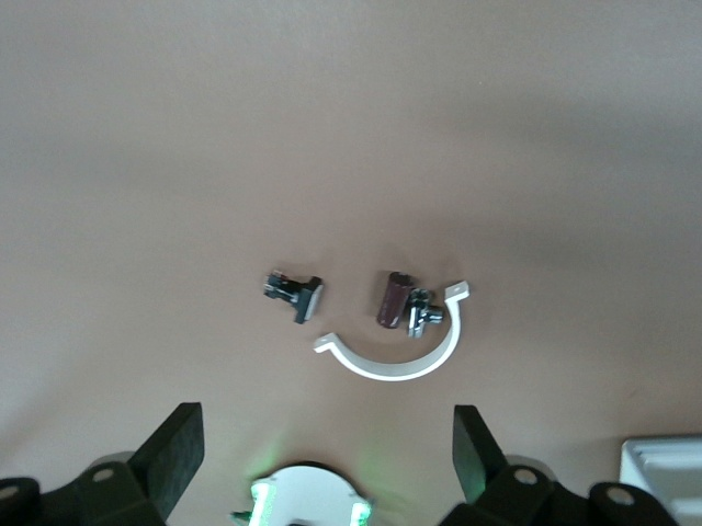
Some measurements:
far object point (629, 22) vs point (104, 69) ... point (104, 69)
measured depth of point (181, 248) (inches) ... 19.9
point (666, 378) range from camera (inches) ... 20.3
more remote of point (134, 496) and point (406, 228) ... point (406, 228)
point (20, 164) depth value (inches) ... 18.8
